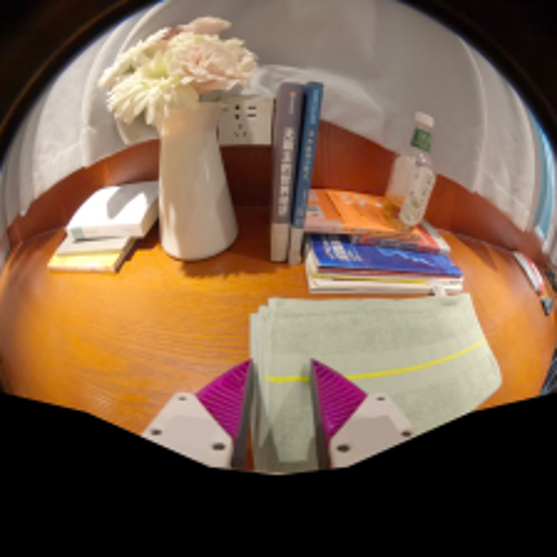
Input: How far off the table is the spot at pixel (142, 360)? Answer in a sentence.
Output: It's 0.000 metres up.
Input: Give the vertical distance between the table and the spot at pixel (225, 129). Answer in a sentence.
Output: Its height is 0.170 metres.
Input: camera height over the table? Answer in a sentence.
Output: The camera is at 0.204 metres.
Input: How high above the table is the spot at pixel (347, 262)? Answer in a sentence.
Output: Its height is 0.027 metres.
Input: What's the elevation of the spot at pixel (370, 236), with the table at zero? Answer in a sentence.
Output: It's 0.040 metres up.
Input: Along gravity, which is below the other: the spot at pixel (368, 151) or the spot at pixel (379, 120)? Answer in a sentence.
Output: The spot at pixel (368, 151) is lower.
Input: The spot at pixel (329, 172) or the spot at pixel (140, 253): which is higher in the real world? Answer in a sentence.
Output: It's the spot at pixel (329, 172).
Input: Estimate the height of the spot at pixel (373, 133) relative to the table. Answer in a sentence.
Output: It's 0.187 metres up.
